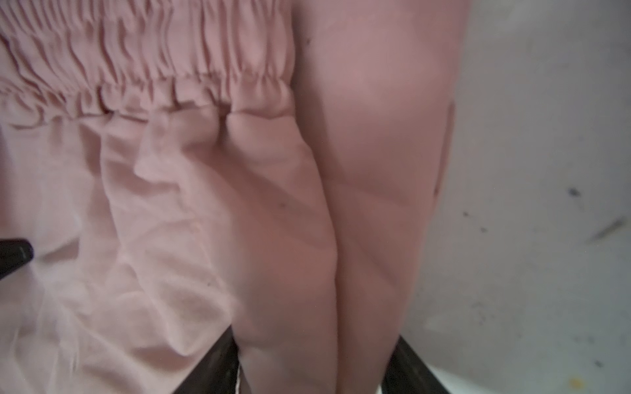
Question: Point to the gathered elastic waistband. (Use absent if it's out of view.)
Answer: (146, 68)

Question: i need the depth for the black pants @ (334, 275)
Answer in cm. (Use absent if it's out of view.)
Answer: absent

